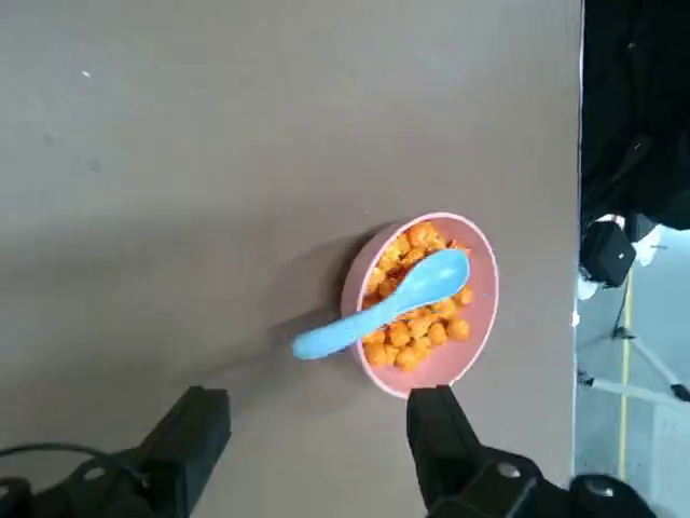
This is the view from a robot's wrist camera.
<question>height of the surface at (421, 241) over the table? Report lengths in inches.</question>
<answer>1.4</answer>
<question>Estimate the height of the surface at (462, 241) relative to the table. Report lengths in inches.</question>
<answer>1.6</answer>
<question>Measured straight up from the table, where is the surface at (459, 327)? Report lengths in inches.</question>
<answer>1.8</answer>
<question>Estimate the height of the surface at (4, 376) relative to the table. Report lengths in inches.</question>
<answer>0.0</answer>
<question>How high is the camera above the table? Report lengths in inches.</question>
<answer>10.2</answer>
